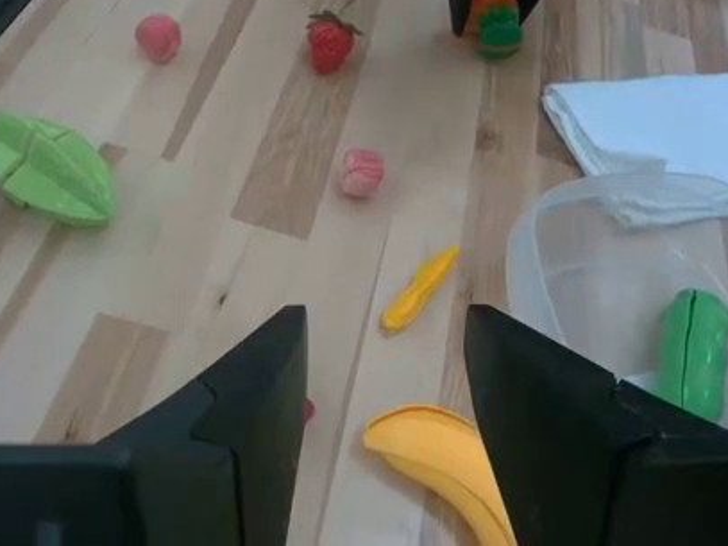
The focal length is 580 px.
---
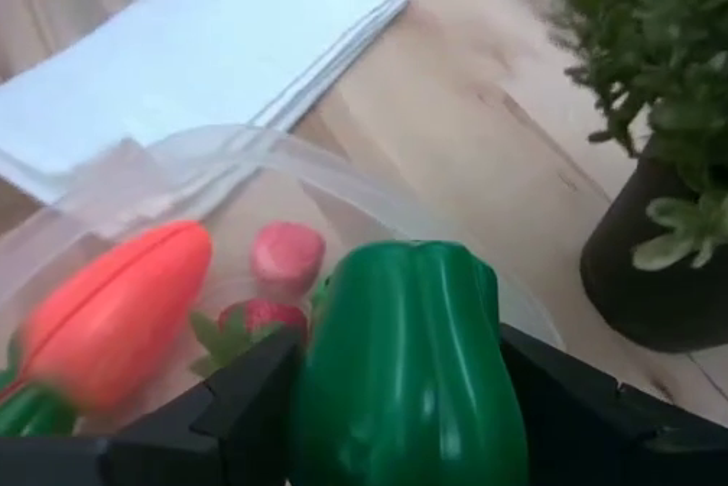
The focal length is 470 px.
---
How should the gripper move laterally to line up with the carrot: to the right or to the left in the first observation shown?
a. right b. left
a
